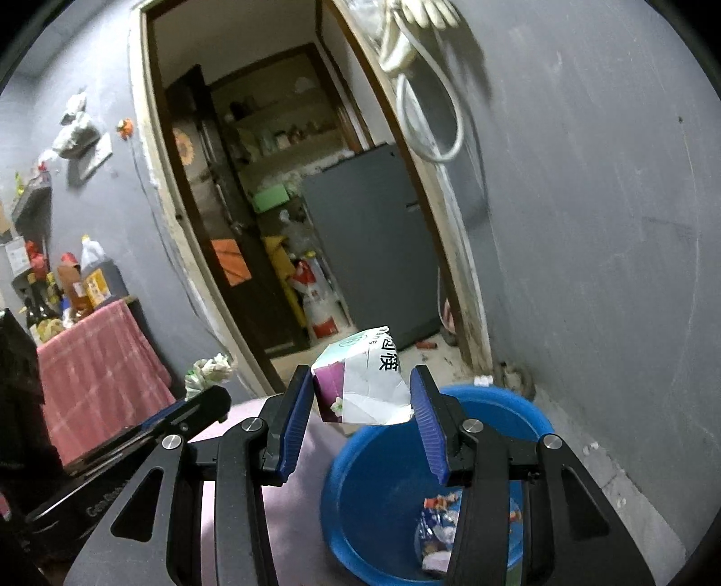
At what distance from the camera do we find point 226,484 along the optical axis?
49 millimetres

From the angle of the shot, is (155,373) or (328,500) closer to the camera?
(328,500)

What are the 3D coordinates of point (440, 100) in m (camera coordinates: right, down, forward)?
(0.227, -0.550, 0.591)

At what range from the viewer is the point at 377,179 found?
40.07 inches

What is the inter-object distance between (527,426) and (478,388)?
3.47 inches

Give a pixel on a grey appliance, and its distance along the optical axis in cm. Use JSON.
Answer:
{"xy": [374, 243], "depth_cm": 108.0}

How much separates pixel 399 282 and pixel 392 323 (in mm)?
184

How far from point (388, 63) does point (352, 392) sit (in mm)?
694

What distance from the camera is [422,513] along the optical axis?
388 mm

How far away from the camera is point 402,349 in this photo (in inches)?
49.07

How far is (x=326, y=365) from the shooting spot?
4.57 inches

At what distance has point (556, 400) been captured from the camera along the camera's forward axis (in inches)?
24.94

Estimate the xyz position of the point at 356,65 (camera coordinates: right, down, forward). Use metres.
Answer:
(-0.007, -1.277, 1.100)

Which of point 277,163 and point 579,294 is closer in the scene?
point 579,294

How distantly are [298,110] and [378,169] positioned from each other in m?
1.187

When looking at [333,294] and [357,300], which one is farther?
[333,294]

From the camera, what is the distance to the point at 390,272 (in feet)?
3.684

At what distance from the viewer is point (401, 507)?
0.360 metres
